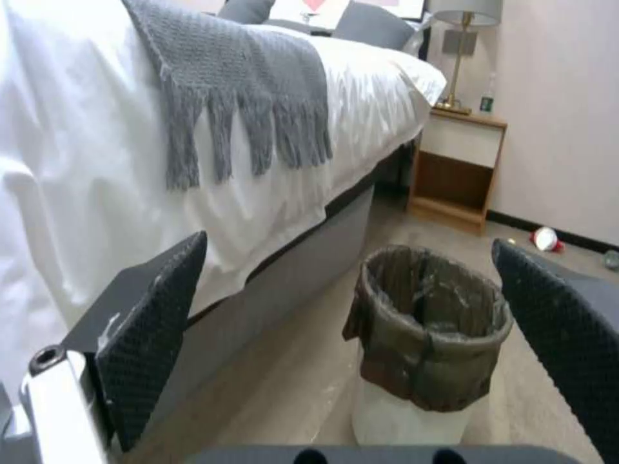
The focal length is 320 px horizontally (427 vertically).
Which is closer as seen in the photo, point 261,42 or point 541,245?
point 261,42

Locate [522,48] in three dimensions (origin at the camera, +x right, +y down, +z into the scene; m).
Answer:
(1.070, -0.689, 1.543)

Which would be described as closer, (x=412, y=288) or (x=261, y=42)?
(x=261, y=42)

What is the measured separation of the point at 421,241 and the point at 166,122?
4.227 feet

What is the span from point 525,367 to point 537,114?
3.915 feet

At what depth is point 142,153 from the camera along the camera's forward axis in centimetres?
31.8

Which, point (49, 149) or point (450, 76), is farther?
point (450, 76)

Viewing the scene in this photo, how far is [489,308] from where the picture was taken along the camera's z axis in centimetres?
53.9

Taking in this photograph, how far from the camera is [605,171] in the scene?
150.5 centimetres

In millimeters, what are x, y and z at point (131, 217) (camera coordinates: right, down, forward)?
(-175, -11, 313)

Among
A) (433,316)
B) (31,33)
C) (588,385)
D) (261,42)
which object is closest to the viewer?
(588,385)

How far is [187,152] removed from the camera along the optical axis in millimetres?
356

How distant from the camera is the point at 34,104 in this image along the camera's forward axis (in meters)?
0.25

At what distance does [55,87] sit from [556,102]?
6.430ft

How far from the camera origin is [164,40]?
33.8cm

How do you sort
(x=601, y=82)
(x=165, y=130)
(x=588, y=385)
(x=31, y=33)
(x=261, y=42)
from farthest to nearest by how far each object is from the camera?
(x=601, y=82)
(x=261, y=42)
(x=165, y=130)
(x=31, y=33)
(x=588, y=385)

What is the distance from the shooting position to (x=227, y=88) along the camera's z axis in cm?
41.9

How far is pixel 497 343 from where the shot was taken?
0.44m

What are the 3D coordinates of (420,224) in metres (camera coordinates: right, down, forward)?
(0.568, -0.031, 1.590)

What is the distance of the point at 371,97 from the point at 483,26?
3.611 ft

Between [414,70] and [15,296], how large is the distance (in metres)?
1.36

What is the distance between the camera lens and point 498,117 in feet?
5.44

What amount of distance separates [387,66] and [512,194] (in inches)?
41.32
